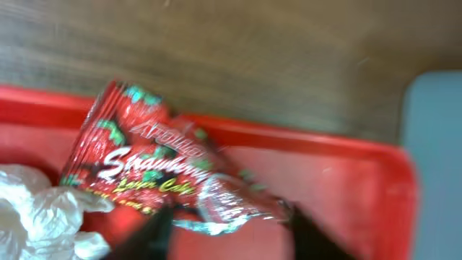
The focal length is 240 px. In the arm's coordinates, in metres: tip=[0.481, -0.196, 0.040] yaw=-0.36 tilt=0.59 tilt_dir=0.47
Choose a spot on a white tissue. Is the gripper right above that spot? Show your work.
White tissue: at (37, 213)
Spot straight below the gripper: (216, 202)
Gap right in the image ≈ -0.068 m
Gap up in the image ≈ 0.003 m
Image right, in the arm's axes = (cos(yaw), sin(yaw)) = (cos(-0.36), sin(-0.36)) = (0.936, -0.352)
Image up, in the arm's axes = (-sin(yaw), cos(yaw)) = (0.352, 0.936)
Move = gap right × image right + gap up × image up = -0.068 × (0.936, -0.352) + 0.003 × (0.352, 0.936) = (-0.063, 0.027) m
Target = tip + move = (0.481, -0.196) + (-0.063, 0.027) = (0.418, -0.169) m
Length of the move = √((-0.063)² + 0.027²) = 0.069 m
Lined up (within 0.02 m)? 0.069 ≥ 0.02, so no
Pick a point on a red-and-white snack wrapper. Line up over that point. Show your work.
Red-and-white snack wrapper: at (158, 170)
Spot straight below the gripper: (216, 202)
Gap right in the image ≈ -0.024 m
Gap up in the image ≈ 0.016 m
Image right, in the arm's axes = (cos(yaw), sin(yaw)) = (cos(-0.36), sin(-0.36)) = (0.936, -0.352)
Image up, in the arm's axes = (-sin(yaw), cos(yaw)) = (0.352, 0.936)
Move = gap right × image right + gap up × image up = -0.024 × (0.936, -0.352) + 0.016 × (0.352, 0.936) = (-0.017, 0.023) m
Target = tip + move = (0.481, -0.196) + (-0.017, 0.023) = (0.464, -0.173) m
Length of the move = √((-0.017)² + 0.023²) = 0.029 m
Lined up to begin with (within 0.02 m)? 0.029 ≥ 0.02, so no
